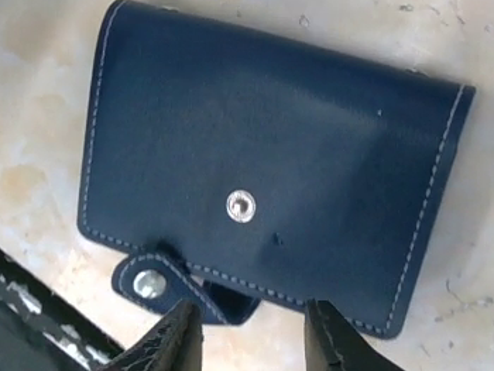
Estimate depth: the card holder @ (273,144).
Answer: Looks like 16.7 centimetres.
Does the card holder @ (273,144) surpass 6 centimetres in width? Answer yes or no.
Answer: Yes.
